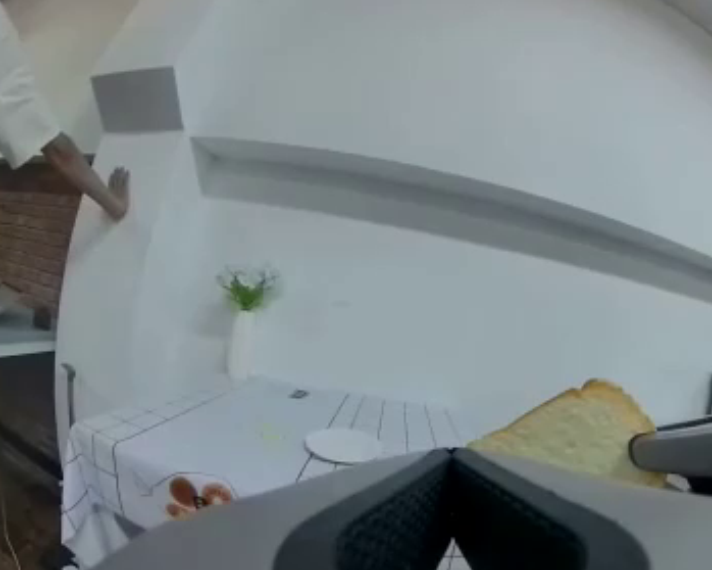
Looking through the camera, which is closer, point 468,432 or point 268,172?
point 468,432

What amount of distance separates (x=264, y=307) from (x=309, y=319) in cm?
15.9

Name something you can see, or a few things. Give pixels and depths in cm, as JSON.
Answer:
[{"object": "bread", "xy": [572, 425], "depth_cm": 16.2}, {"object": "potted plant", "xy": [239, 319], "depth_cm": 97.5}]

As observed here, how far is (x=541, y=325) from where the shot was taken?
90.5 centimetres

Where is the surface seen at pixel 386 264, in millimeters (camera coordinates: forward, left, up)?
(1000, -96, 67)

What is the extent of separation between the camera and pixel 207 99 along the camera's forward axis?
982 mm

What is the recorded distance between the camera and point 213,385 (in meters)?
0.86

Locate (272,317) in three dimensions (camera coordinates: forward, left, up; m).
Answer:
(1.045, 0.276, -0.105)

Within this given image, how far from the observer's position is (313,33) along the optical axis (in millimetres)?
967

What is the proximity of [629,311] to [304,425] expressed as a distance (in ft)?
3.85

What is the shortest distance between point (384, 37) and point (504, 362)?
3.932ft

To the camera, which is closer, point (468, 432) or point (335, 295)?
point (468, 432)

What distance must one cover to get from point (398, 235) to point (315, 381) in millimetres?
545

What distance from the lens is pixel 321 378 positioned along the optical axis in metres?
1.00

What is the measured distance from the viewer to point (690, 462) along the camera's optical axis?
0.09 metres

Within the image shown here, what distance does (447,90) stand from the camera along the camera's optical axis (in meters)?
0.87

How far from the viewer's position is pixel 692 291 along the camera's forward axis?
80.0 cm

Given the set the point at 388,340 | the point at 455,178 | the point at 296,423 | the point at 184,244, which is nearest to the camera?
the point at 296,423
